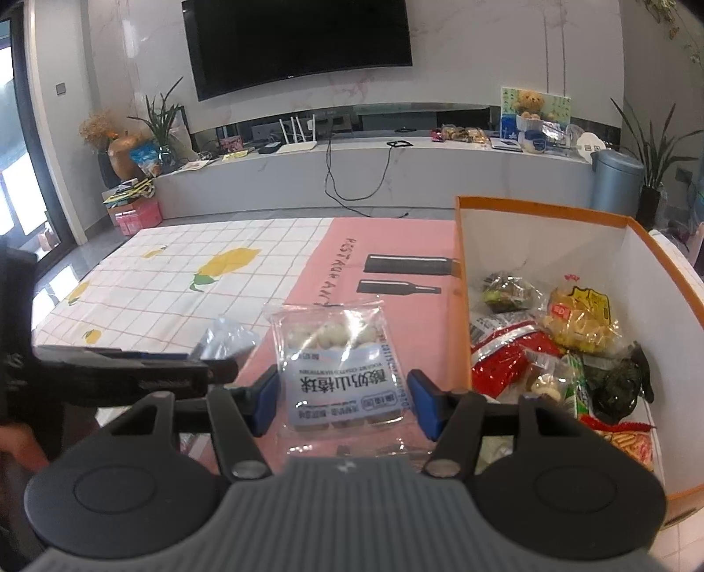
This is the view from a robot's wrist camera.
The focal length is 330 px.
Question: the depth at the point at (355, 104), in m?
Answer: The point at (355, 104) sits about 1.565 m away.

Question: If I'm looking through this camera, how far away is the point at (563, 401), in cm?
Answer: Roughly 20.8 cm from the viewpoint.

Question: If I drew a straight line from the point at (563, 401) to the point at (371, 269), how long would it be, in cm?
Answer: Looks like 29.1 cm.

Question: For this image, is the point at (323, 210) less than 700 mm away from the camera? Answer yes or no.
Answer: No.

